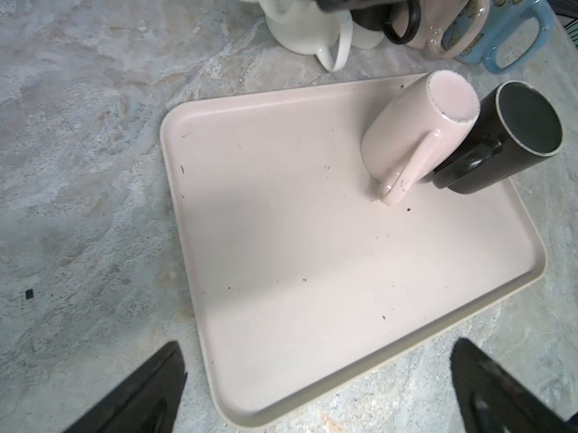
[request] Distance check: which is farther from the gripper's fingertips, the handle at pixel (539, 10) or the beige tray at pixel (328, 278)?
A) the handle
B) the beige tray
[reply] A
[request] Relative to the photo, should the black mug at pixel (514, 136) be pushed down or up so it arrives at the handle at pixel (539, 10)?
A) down
B) up
[reply] B
[request] camera frame: the location of the black mug at pixel (514, 136) relative to the pale pink mug at pixel (424, 122), as left/right, up/down, forward/back distances?
A) right by 9 centimetres, then down by 1 centimetre, then forward by 1 centimetre
B) left by 9 centimetres, then down by 1 centimetre, then forward by 1 centimetre
[reply] A
